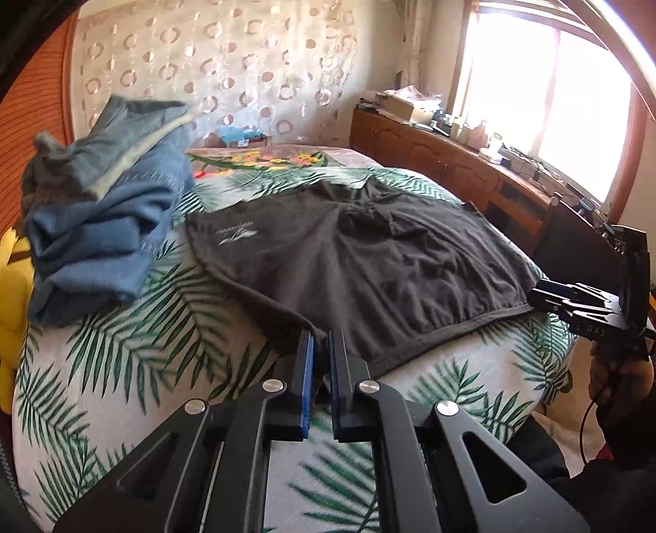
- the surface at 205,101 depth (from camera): 1.38 meters
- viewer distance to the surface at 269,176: 0.38 meters
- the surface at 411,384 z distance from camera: 0.16 meters
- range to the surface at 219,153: 1.15 meters
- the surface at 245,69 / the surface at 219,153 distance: 0.89 meters
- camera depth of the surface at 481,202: 1.19 meters
